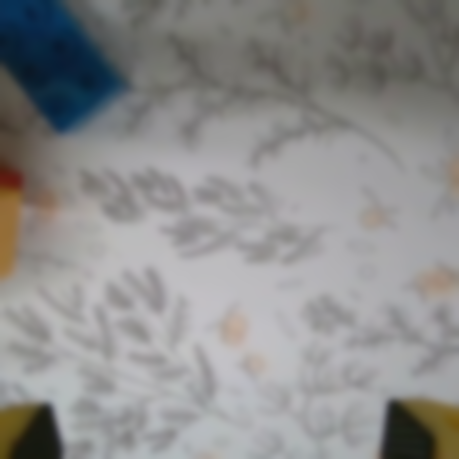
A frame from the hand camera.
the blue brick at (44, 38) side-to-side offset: Left: 65 millimeters
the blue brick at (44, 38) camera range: 207 millimeters
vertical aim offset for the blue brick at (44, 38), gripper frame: Up: 46 millimeters
